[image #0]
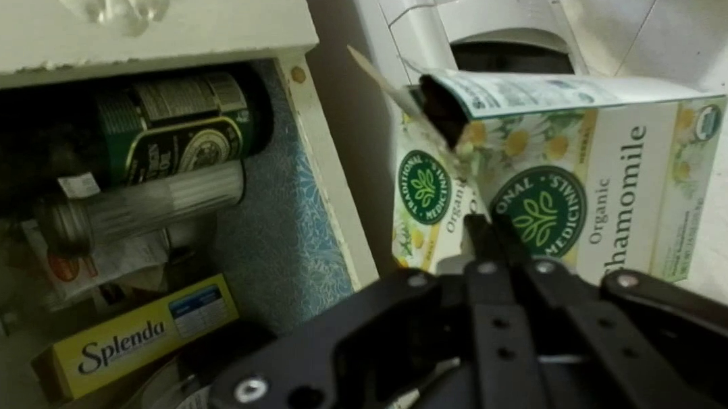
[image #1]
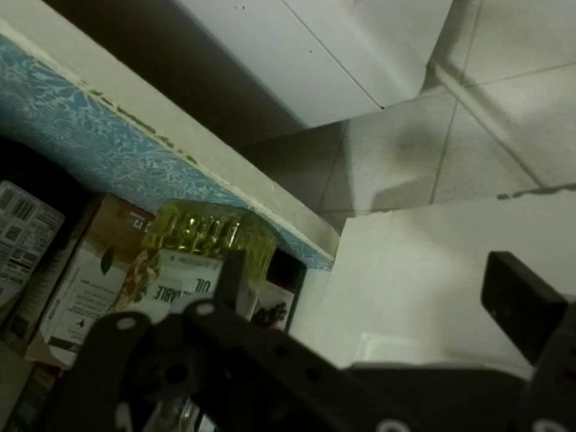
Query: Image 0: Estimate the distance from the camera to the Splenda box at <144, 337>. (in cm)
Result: 44.9 centimetres
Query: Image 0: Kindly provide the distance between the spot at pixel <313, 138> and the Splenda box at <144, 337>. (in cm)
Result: 24.8 centimetres
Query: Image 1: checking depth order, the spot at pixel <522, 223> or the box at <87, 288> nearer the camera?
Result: the spot at pixel <522, 223>
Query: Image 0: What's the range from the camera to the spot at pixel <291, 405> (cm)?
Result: 8.8 centimetres
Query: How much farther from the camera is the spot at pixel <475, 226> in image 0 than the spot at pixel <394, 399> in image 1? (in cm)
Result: 7.6 centimetres
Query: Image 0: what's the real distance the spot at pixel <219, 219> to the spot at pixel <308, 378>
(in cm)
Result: 40.4 centimetres
